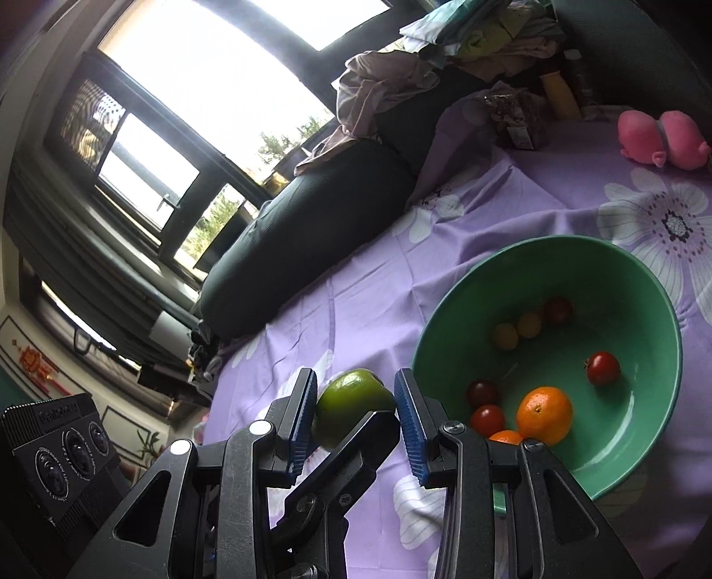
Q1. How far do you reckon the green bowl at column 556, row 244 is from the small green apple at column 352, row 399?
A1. 19.7 cm

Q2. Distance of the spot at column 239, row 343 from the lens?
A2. 77.3 cm

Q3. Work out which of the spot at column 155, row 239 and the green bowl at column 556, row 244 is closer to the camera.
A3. the green bowl at column 556, row 244

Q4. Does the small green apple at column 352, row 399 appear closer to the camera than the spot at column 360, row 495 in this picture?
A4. no

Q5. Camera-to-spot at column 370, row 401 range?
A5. 10.9 cm

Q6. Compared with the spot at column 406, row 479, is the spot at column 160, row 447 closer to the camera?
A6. no

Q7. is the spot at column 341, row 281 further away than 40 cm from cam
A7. yes

